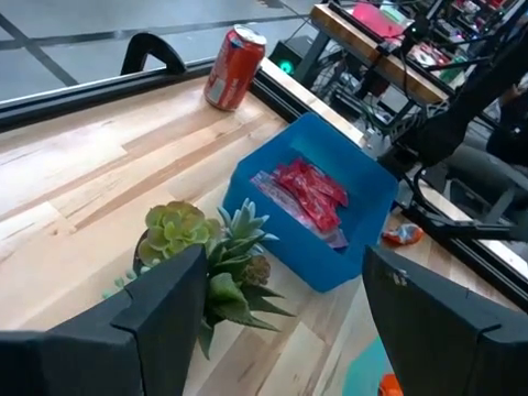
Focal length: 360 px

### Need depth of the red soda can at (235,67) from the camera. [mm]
Close to 541 millimetres.

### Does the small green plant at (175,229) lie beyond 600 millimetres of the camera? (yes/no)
No

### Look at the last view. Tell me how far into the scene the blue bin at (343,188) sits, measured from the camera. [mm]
The camera is 596 millimetres from the blue bin at (343,188).

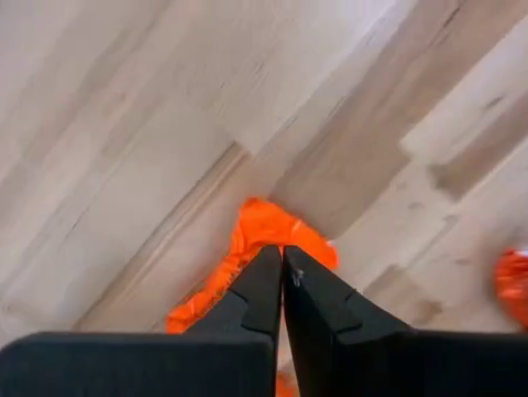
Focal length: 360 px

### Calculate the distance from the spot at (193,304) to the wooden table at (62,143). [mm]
It comes to 91 millimetres.

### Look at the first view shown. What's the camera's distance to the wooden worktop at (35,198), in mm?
The wooden worktop at (35,198) sits about 333 millimetres away.

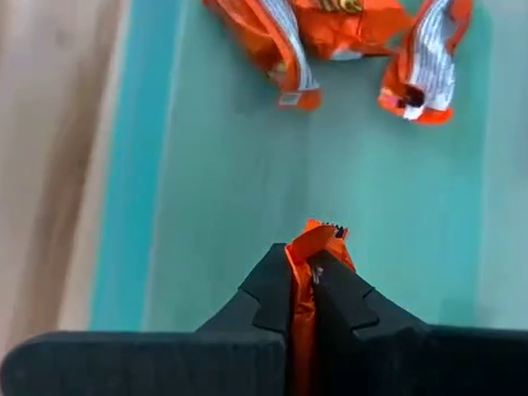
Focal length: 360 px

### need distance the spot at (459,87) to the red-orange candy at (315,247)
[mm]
roughly 155 millimetres

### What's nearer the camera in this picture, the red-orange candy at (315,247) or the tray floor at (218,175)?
The red-orange candy is closest.

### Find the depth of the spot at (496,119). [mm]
Maybe 199 millimetres.

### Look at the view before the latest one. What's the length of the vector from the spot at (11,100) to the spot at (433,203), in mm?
191 millimetres or so.

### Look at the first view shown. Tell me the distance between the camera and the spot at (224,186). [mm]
Roughly 472 millimetres from the viewpoint.

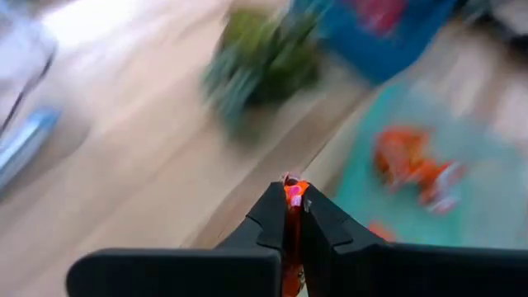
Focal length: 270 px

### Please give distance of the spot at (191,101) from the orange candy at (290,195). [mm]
roughly 241 millimetres

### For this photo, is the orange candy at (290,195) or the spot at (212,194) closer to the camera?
The closer one is the orange candy at (290,195).

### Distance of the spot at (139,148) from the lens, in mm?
Around 270 millimetres.

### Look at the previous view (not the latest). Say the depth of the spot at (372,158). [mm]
Depth: 182 millimetres.

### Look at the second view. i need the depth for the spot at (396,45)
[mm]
Somewhere near 151 millimetres.

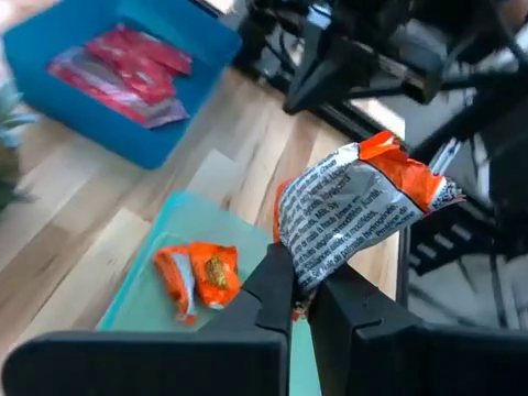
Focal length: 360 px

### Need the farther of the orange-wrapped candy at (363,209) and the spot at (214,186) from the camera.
The farther one is the spot at (214,186).

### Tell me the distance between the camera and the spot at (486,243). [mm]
Maybe 696 millimetres.

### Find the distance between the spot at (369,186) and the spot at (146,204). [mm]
Roughly 339 millimetres.

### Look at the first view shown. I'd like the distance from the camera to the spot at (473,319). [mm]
It's roughly 64 millimetres from the lens.

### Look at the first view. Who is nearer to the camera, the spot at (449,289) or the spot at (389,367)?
The spot at (449,289), by the look of it.

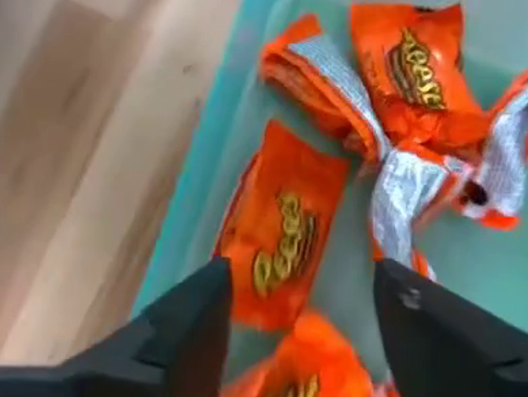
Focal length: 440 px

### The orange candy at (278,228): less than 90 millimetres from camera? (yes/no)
No

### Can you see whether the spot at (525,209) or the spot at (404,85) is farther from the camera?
Farther: the spot at (525,209)

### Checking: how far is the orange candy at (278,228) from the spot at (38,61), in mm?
The distance is about 127 millimetres.

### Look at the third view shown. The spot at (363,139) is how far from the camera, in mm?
Close to 181 millimetres.

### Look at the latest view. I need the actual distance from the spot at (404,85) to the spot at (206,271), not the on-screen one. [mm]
Approximately 127 millimetres.

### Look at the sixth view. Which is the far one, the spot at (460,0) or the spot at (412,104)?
The spot at (460,0) is the farther one.

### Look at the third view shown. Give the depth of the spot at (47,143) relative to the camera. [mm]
It's about 153 millimetres away.

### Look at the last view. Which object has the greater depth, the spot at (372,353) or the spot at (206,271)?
Looks like the spot at (372,353).

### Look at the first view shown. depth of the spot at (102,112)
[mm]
I'd say 453 millimetres.

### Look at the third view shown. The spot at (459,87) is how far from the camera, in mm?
It's about 194 millimetres away.

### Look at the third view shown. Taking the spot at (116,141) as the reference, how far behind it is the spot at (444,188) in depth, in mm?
That's about 32 millimetres.

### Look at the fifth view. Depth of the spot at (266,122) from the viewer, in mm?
Roughly 550 millimetres.

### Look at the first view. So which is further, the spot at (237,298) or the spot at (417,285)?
That's the spot at (237,298).

